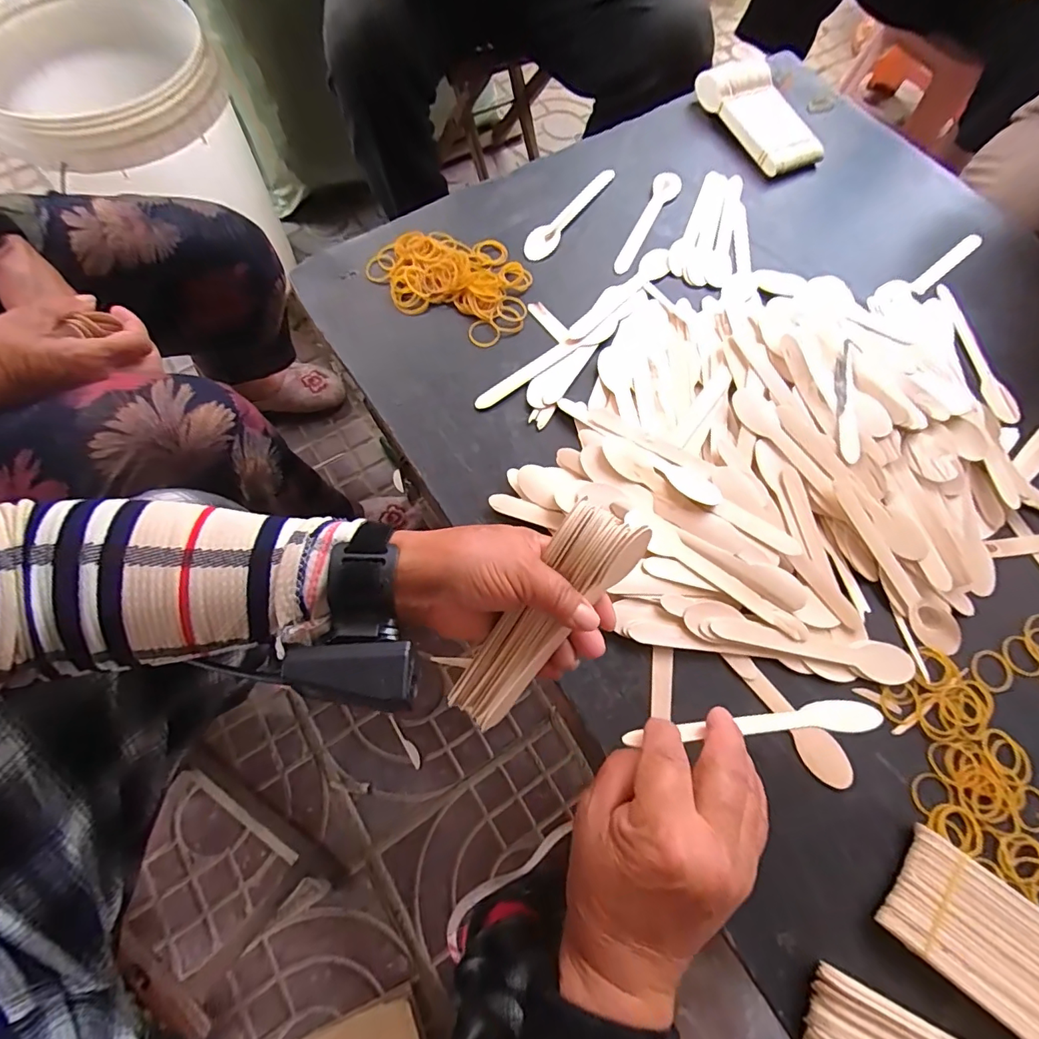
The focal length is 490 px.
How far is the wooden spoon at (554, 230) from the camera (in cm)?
50.2
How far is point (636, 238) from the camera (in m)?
0.501
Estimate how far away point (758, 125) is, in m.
0.530
